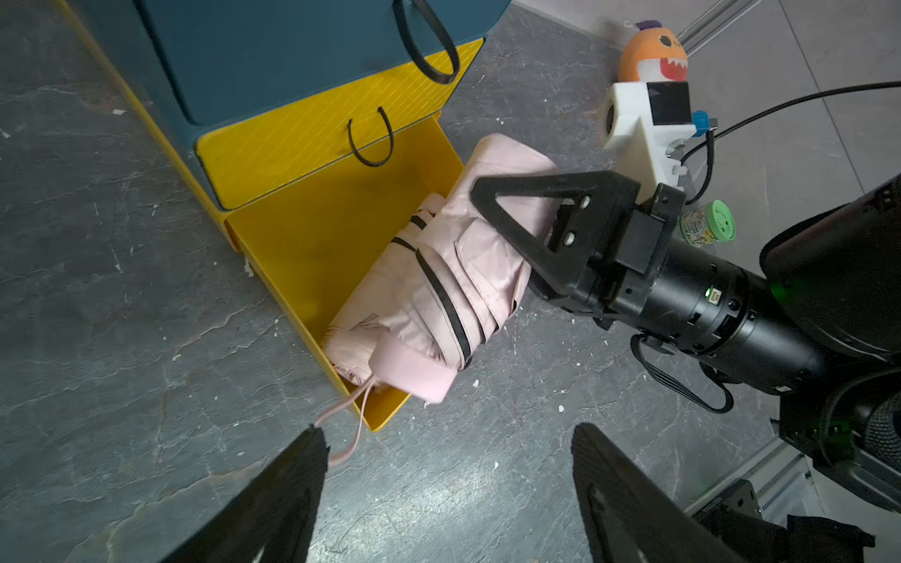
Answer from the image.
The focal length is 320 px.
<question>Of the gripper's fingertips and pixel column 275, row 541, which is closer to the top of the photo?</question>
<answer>the gripper's fingertips</answer>
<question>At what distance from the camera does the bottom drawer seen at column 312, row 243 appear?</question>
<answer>27.0 cm</answer>
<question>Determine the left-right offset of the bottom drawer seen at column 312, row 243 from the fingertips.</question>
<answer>left 11.7 cm</answer>
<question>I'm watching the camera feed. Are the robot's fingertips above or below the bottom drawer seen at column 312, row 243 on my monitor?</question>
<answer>below</answer>
